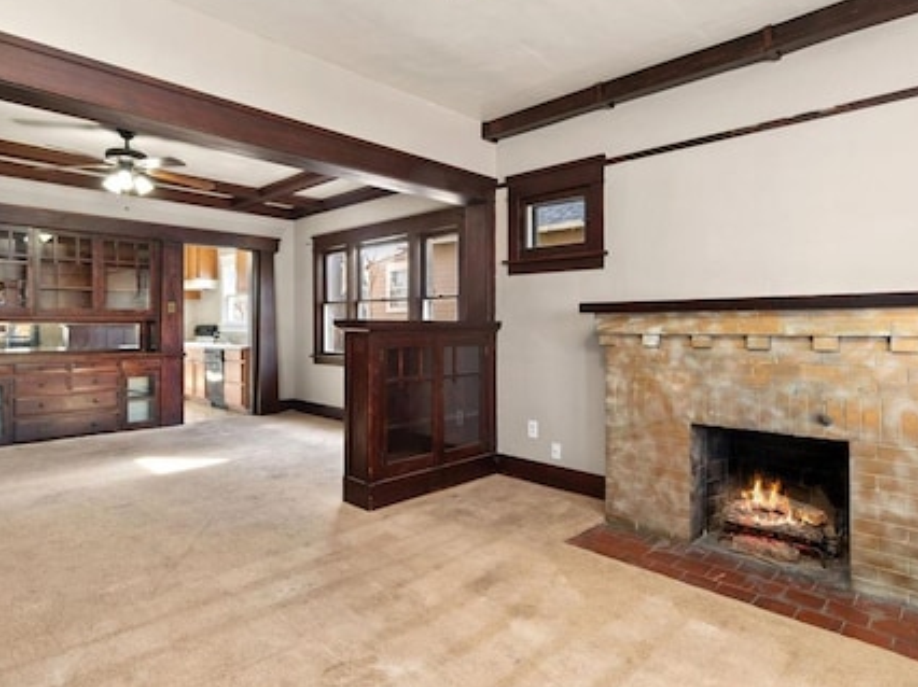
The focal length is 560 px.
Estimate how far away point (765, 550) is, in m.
2.934
